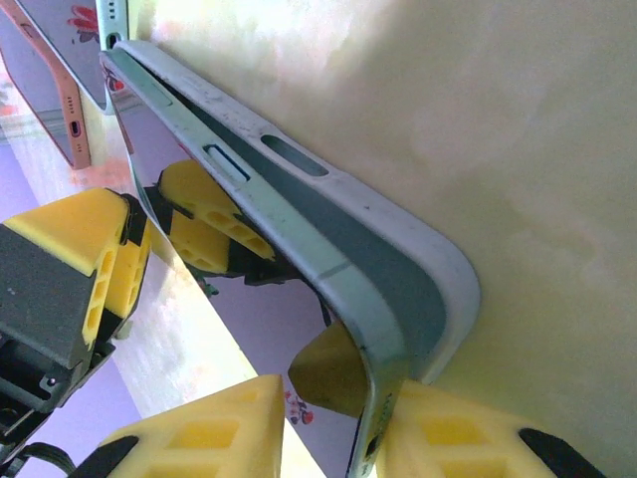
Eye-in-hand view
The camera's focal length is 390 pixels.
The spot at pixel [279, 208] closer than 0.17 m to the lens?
Yes
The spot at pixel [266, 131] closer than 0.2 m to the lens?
Yes
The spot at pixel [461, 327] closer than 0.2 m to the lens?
Yes
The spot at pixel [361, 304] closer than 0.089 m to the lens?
Yes
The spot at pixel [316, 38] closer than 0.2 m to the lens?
Yes
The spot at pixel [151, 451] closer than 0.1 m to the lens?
Yes
